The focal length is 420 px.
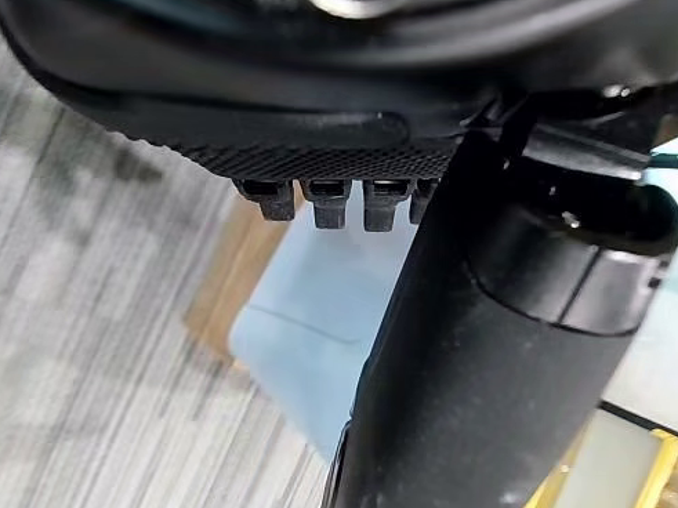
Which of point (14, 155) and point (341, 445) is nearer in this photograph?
point (341, 445)

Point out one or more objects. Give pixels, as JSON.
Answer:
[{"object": "box wall", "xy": [312, 329]}]

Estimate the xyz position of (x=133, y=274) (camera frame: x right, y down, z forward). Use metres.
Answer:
(-0.328, 0.033, 0.685)

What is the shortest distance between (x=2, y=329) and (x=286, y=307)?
16.38 inches

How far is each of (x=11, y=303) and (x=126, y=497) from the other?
467 mm

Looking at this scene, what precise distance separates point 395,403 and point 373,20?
6.0cm

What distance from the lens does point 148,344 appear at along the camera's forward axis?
0.74 meters

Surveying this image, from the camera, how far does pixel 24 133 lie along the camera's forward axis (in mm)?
542

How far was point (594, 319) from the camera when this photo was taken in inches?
2.34

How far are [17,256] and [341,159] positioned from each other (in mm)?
644

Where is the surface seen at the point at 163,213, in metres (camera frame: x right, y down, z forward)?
(-0.280, -0.064, 0.684)

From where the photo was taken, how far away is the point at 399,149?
0.09 metres

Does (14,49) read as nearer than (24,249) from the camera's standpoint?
Yes

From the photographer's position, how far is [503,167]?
60mm

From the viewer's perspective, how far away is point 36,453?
0.68m

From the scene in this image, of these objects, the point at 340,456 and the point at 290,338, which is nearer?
the point at 340,456

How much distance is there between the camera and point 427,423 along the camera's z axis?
7.1 centimetres

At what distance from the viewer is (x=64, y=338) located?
649 mm
